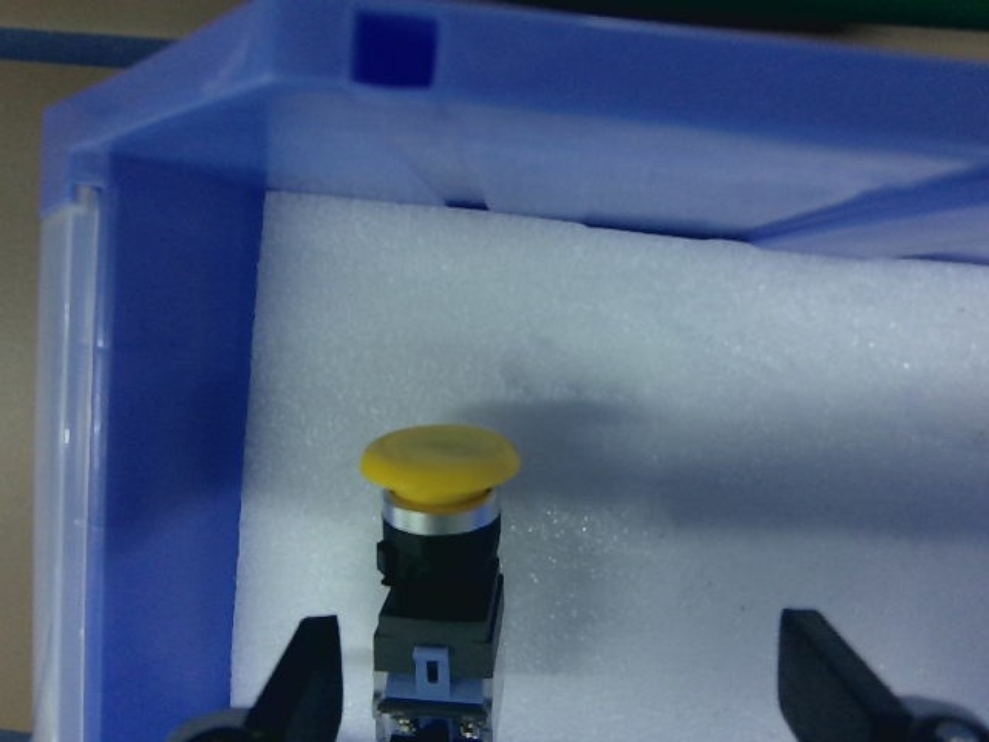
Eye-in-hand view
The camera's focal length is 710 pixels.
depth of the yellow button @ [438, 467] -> About 16.9 cm.
